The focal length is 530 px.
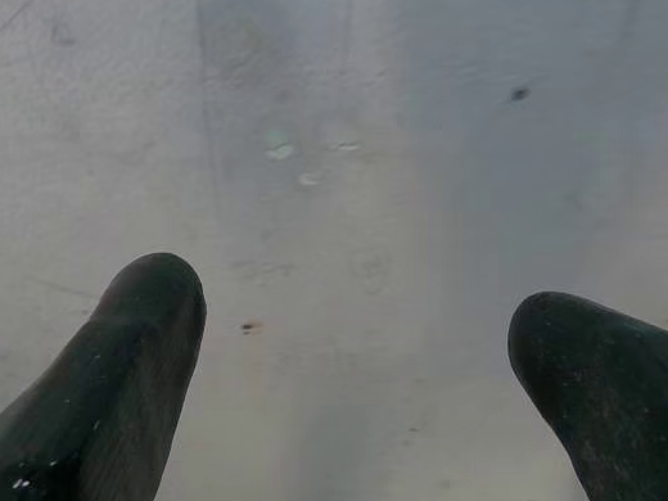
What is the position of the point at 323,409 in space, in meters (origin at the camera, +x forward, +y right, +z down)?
(0.445, -0.009, 0.136)

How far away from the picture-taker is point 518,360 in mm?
102

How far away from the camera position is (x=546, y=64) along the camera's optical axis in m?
0.302

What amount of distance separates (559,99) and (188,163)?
0.751 feet

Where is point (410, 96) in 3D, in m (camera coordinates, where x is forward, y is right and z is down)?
(0.312, 0.045, -0.090)

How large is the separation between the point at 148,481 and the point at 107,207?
0.309 metres

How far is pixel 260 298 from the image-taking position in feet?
1.272

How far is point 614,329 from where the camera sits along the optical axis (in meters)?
0.079

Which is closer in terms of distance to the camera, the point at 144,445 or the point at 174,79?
the point at 144,445

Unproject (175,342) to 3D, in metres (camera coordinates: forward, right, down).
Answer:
(0.084, -0.026, 0.015)

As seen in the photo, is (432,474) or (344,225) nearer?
(344,225)

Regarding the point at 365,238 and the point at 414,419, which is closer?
the point at 365,238

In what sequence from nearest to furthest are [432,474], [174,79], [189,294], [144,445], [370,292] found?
[144,445] < [189,294] < [174,79] < [370,292] < [432,474]

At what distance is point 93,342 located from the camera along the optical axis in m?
0.070

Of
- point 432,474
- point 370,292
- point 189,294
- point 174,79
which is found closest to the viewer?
point 189,294

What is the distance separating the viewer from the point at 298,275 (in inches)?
14.85

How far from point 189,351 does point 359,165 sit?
0.837 ft

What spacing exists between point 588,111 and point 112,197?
304 mm

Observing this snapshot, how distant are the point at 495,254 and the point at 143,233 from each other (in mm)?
244

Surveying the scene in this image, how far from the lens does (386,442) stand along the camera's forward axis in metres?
0.465

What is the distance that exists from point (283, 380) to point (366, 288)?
0.113 meters

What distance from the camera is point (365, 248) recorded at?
36.6cm

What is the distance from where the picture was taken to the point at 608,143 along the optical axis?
0.325m
